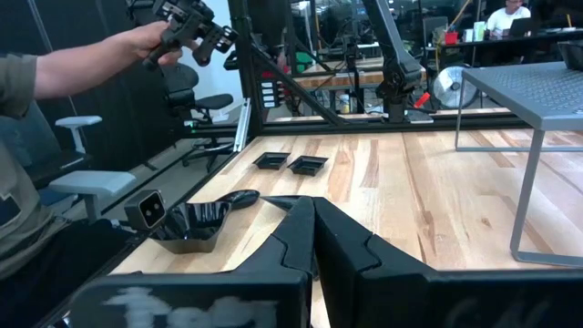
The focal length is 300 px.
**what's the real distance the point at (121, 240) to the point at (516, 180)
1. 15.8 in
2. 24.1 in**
2

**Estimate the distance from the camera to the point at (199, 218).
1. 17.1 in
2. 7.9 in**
1

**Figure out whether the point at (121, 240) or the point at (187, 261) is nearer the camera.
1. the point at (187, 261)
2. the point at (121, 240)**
1

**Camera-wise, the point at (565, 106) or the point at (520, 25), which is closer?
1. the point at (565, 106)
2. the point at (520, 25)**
1

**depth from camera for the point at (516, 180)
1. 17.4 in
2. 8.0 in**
1

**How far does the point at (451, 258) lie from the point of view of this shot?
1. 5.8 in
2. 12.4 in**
2

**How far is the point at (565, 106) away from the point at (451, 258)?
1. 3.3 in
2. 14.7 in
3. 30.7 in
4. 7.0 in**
4

